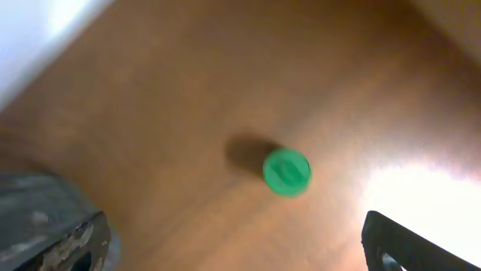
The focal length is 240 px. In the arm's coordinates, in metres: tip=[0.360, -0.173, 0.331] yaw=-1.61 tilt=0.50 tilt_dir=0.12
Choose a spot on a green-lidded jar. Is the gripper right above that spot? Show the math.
Green-lidded jar: pixel (286, 172)
Spot straight below the gripper: (255, 167)
Gap right in the image: about 0.046 m
Gap up in the image: about -0.002 m
Image right, in the arm's axes = (cos(yaw), sin(yaw)) = (cos(-1.61), sin(-1.61)) = (-0.039, -0.999)
Image up, in the arm's axes = (-sin(yaw), cos(yaw)) = (0.999, -0.039)
Move = gap right * image right + gap up * image up = 0.046 * (-0.039, -0.999) + (-0.002) * (0.999, -0.039) = (-0.004, -0.046) m
New position = tip + move = (0.360, -0.173) + (-0.004, -0.046) = (0.356, -0.219) m
Distance to move = sqrt((-0.004)^2 + (-0.046)^2) = 0.046 m
Lined up (within 0.02 m)? 0.046 >= 0.02, so no
